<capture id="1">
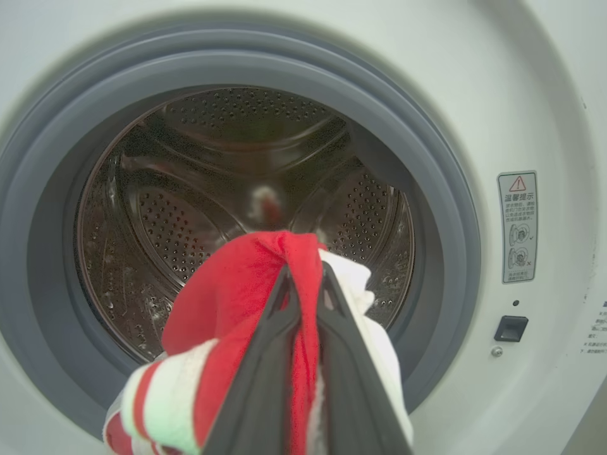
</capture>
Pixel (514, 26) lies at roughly 6.1in from the camera.
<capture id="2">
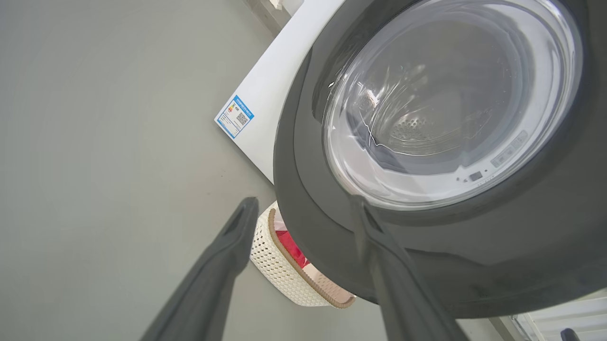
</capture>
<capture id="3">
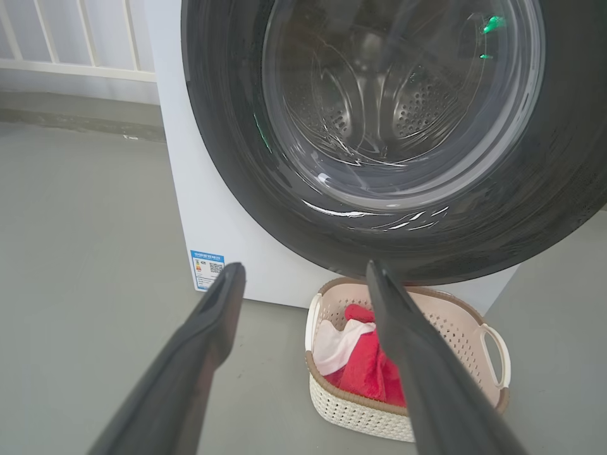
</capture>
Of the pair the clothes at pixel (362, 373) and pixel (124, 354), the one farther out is pixel (124, 354).
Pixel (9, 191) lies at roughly 32.4in from the camera.
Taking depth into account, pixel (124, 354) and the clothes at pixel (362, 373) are 16.1in apart.
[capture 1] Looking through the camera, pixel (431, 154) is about 7.5in away.
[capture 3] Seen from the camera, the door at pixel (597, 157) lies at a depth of 14.2in.
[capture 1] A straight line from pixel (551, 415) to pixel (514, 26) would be 11.4in long.
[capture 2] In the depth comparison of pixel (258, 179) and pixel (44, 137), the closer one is pixel (44, 137).
